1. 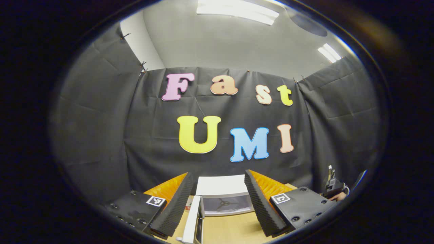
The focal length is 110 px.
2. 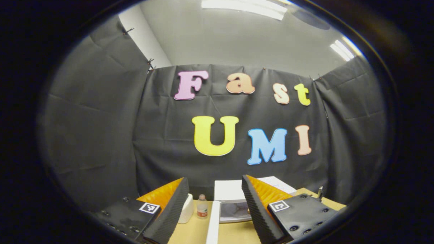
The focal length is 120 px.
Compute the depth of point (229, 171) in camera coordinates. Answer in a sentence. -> From where the picture was taken, point (229, 171) is about 74.7 centimetres away.
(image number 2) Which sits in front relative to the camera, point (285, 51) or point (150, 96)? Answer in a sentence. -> Measured from the camera, the closer of point (285, 51) and point (150, 96) is point (150, 96).
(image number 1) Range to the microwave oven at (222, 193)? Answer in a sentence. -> The microwave oven at (222, 193) is at a depth of 43.5 centimetres.
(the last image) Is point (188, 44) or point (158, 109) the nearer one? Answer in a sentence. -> Out of point (188, 44) and point (158, 109), closest to the camera is point (158, 109).
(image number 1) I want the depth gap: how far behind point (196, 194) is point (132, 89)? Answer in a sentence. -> Along the optical axis, point (132, 89) is offset behind point (196, 194) by 34.1 centimetres.
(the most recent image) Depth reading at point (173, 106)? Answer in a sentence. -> In camera coordinates, point (173, 106) has a depth of 86.8 centimetres.
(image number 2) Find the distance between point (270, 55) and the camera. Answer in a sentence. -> From the lens, point (270, 55) is about 182.5 centimetres away.
